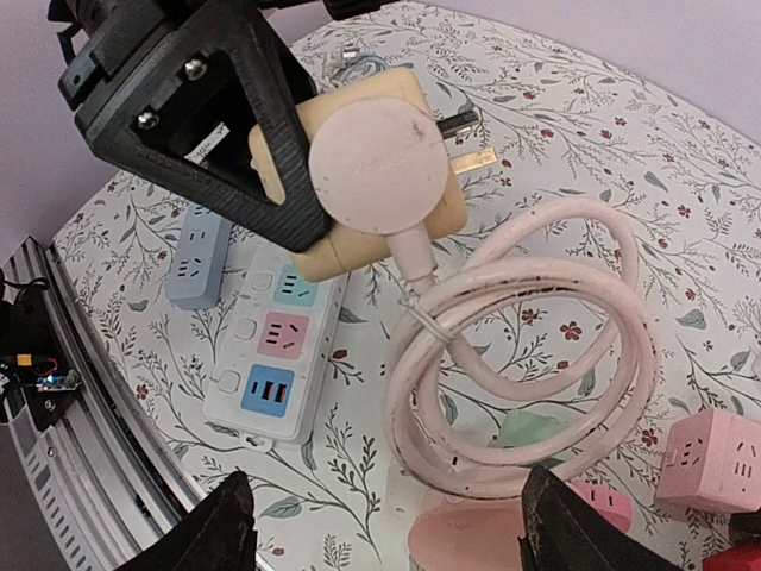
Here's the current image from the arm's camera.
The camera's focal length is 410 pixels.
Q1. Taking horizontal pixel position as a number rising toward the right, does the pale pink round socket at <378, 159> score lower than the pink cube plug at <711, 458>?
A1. yes

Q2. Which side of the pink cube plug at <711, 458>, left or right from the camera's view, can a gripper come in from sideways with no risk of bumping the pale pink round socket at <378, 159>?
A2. right

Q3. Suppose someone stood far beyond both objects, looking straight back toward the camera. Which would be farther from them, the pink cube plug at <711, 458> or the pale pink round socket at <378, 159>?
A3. the pale pink round socket

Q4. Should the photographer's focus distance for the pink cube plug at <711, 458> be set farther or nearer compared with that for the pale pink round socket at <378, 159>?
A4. farther

